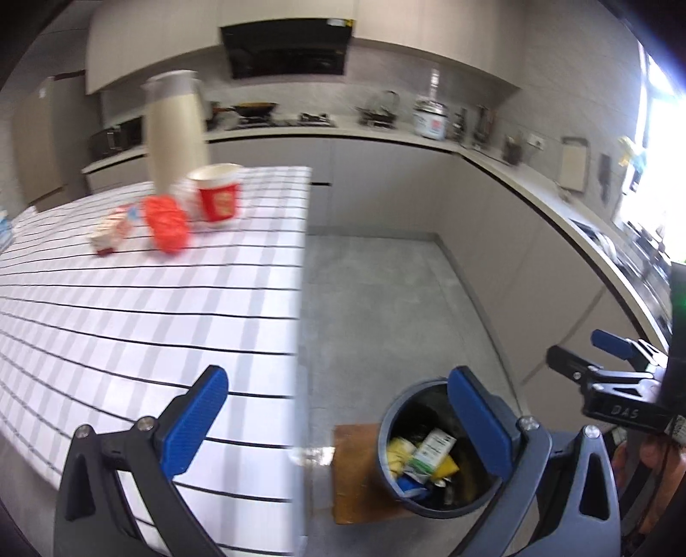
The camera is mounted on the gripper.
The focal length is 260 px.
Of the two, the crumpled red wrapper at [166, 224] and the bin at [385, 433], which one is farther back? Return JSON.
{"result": "bin"}
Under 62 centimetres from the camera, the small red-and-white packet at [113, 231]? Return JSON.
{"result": true}
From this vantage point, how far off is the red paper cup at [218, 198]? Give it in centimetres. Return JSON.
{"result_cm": 30.9}
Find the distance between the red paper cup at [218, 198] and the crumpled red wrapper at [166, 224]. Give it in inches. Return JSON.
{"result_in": 3.1}
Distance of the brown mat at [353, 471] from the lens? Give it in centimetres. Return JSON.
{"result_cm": 47.4}
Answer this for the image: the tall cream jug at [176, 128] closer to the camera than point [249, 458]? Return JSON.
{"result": false}
